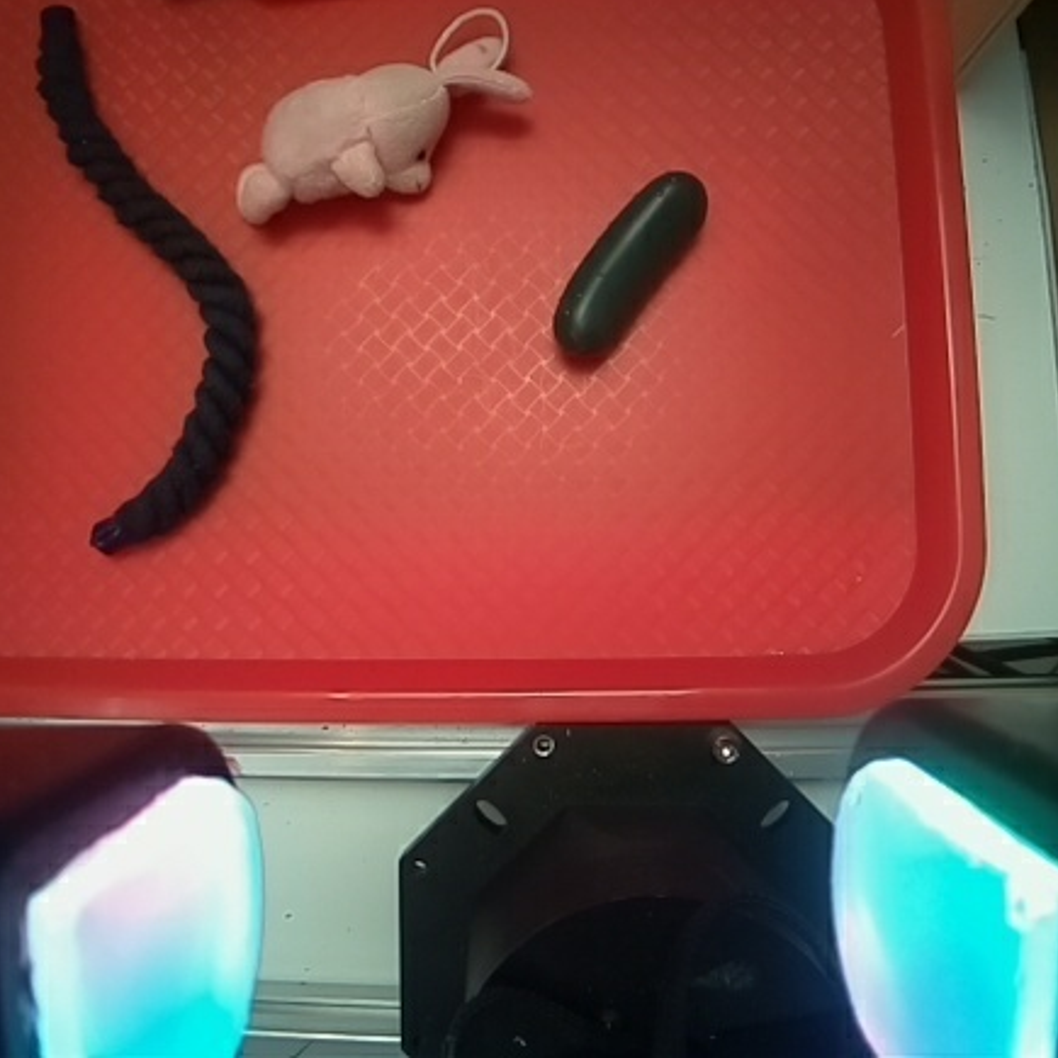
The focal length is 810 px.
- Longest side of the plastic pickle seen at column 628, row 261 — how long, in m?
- Approximately 0.076 metres
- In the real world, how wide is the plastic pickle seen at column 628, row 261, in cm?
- Approximately 2.8 centimetres
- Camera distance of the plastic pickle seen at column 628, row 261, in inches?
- Approximately 10.7 inches
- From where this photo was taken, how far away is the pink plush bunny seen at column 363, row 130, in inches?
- Approximately 10.4 inches
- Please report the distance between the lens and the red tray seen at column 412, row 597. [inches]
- Approximately 11.3 inches
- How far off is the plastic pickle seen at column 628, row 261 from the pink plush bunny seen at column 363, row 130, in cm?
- Approximately 9.9 centimetres
